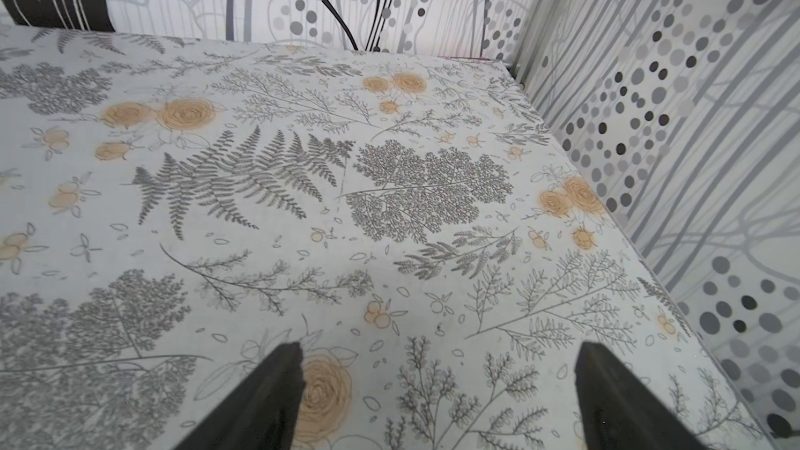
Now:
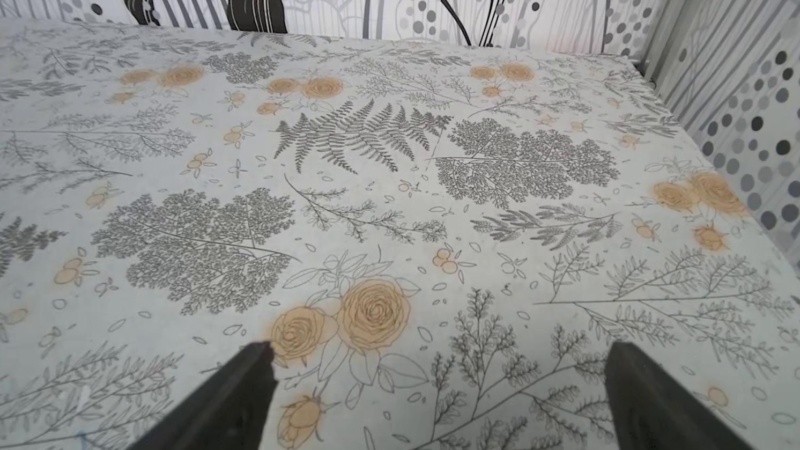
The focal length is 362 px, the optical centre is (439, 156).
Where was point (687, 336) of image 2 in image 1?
[579, 333]
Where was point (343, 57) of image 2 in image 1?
[206, 67]
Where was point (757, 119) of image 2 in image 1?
[603, 124]
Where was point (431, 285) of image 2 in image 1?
[368, 346]
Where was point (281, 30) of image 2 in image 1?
[104, 28]
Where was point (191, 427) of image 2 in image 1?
on the gripper
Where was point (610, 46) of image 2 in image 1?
[487, 51]
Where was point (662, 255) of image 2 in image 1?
[554, 262]
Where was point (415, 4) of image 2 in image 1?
[291, 2]
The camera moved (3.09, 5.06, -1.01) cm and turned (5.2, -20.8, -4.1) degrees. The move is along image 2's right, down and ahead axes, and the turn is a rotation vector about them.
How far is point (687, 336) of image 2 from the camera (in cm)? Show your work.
Match in image 1: (579, 333)
Lens distortion: small, but non-square pixels can throw off triangulation
Estimated depth: about 19.9 cm
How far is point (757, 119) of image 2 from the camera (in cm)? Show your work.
Match in image 1: (603, 124)
Lens distortion: small
With the camera's turn undone = (603, 124) rotated by (-5.2, 20.8, 4.1) degrees = (804, 174)
Parallax in y = 174 - 119 = 55 px
Pixels from centre = 174 - 156 = 18 px
Depth = (focal length * move down - pixels from centre * move ahead) / parallax = (362 * 5.06 - 18 * (-1.01)) / 55 = (1831.72 - (-18.18)) / 55 = 1849.9 / 55 = 33.6 cm
